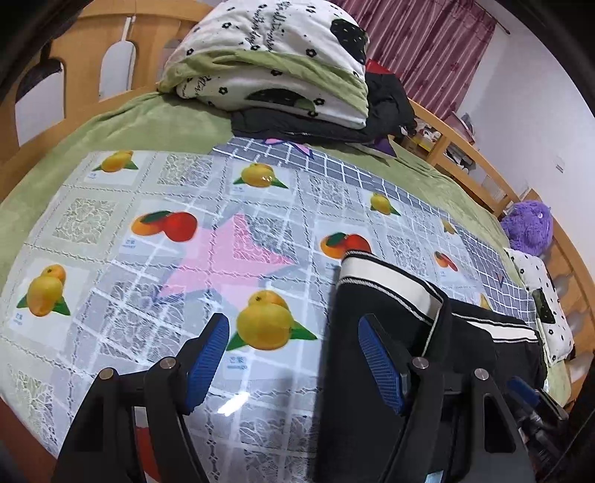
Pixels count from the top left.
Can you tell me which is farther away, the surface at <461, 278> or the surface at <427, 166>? The surface at <427, 166>
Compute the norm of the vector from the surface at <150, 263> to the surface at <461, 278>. 53.5 cm
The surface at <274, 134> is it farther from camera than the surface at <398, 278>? Yes
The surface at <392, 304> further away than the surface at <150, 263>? Yes
